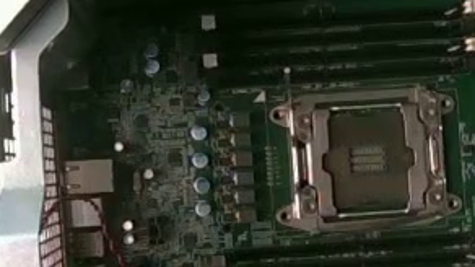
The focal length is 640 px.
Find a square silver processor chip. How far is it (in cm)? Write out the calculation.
Pixel: (366, 145)
Edge pixels: (292, 166), (443, 153)
Apparent size = √((443 − 292)² + (166 − 153)²) = 152 px
Physical size ≈ 8.3 cm
Depth = focal length × physical size / apparent size = 640 × 8.3 / 152 = 34.9 cm
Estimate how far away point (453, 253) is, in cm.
34.9
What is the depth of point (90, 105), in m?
0.35
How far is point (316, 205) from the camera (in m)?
0.35
